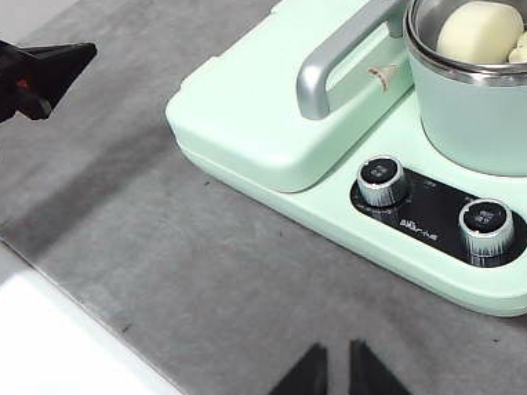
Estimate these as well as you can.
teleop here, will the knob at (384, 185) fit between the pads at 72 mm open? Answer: Yes
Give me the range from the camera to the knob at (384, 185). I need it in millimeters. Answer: Around 427 mm
